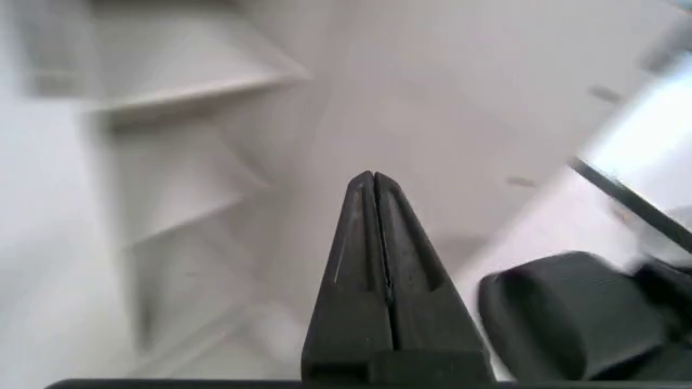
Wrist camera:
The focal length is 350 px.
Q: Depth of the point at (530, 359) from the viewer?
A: approximately 246 mm
